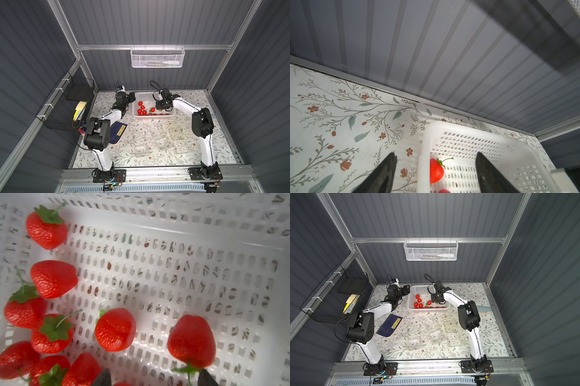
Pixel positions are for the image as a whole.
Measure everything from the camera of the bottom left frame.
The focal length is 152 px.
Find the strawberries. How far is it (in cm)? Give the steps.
Pixel: (115, 329)
Endpoints: (95, 335), (136, 324)
Apparent size = sqrt((136 - 95)**2 + (335 - 324)**2) = 42 px
True size ~ 4.0 cm
Depth = focal length * true size / apparent size = 152 * 4.0 / 42 = 14.5 cm
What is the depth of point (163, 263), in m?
0.163
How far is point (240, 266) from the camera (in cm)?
14.6
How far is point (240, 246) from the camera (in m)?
0.145
